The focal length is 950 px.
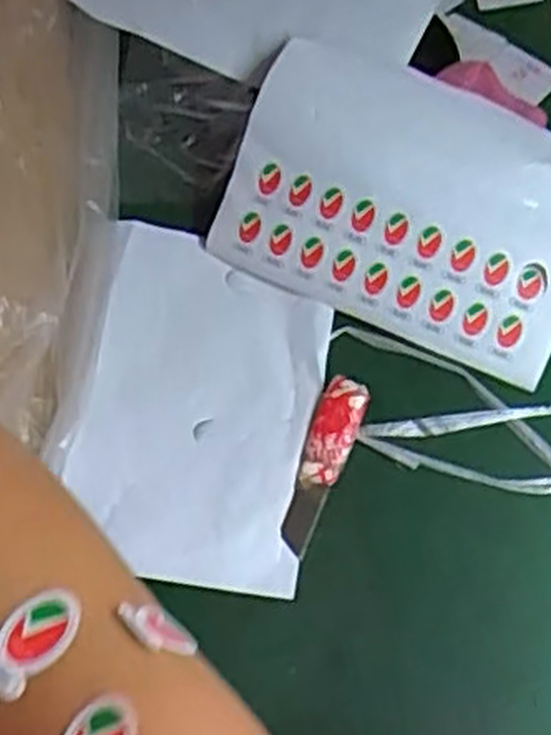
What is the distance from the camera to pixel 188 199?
660 mm

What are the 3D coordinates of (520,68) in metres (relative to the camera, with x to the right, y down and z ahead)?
(0.178, -0.217, 0.686)

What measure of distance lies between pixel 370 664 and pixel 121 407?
20.8 cm

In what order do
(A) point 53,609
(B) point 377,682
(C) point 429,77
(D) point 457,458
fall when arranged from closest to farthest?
(A) point 53,609 → (B) point 377,682 → (D) point 457,458 → (C) point 429,77

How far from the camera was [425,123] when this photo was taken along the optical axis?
1.999 ft

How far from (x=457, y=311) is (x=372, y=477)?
0.380 feet

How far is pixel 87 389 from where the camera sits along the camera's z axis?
0.567 m

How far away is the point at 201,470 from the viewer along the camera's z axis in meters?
0.559

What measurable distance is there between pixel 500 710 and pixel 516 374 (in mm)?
197

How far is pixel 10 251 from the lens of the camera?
21.11 inches

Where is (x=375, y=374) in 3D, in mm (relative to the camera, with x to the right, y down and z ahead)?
(62, 4, 577)

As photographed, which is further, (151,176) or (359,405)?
(151,176)

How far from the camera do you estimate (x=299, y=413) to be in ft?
1.890

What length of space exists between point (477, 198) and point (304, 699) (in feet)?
1.033

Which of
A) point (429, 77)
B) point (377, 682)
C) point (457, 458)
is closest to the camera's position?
point (377, 682)

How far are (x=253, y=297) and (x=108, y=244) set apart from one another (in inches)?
3.86

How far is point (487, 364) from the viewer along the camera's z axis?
0.574 metres

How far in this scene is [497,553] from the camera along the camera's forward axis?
1.745ft

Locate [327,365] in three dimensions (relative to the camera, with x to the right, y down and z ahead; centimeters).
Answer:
(3.3, -0.1, 58.6)

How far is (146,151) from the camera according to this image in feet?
2.240

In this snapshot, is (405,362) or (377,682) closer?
(377,682)

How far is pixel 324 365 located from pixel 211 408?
0.249ft

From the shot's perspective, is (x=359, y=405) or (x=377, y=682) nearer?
(x=377, y=682)
